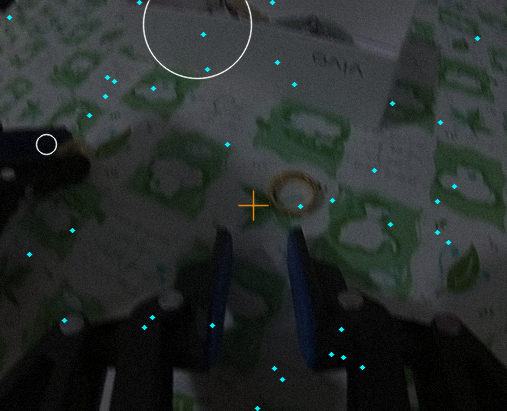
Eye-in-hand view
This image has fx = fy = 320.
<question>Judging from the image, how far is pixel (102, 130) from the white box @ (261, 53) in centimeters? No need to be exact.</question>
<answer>10 cm</answer>
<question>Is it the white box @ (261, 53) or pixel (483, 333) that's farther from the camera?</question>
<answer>the white box @ (261, 53)</answer>
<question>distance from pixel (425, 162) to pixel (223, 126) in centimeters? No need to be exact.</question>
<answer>11 cm</answer>
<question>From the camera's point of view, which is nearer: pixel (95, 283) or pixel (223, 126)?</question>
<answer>pixel (95, 283)</answer>
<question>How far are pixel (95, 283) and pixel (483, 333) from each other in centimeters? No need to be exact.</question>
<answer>16 cm</answer>
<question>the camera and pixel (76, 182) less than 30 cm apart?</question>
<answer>yep</answer>
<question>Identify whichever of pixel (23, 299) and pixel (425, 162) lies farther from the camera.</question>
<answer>pixel (425, 162)</answer>
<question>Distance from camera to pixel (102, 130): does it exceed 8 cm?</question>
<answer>yep</answer>
